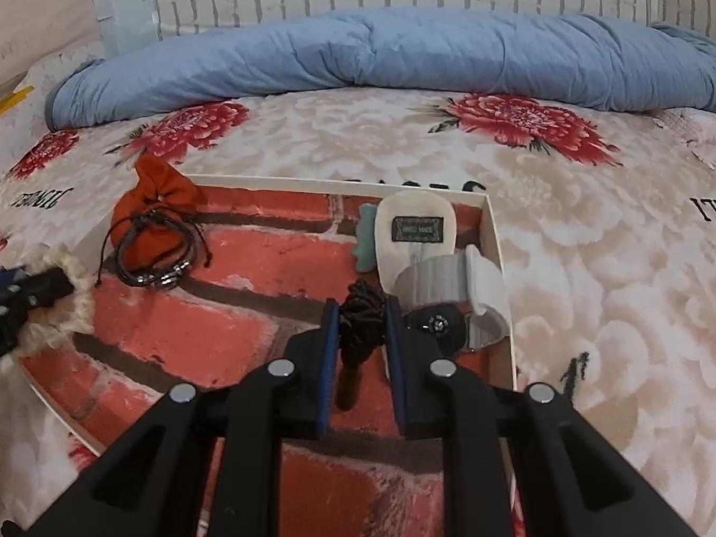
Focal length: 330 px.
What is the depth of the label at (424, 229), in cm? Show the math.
Real span: about 3.3 cm
Edge pixels: (391, 229), (443, 229)
Span in pixels = 443 - 391 = 52 px
Depth = focal length * real span / span in pixels = 330 * 3.3 / 52 = 20.9 cm
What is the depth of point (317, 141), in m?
0.398
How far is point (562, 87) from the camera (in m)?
0.492
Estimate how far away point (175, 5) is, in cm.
81.9
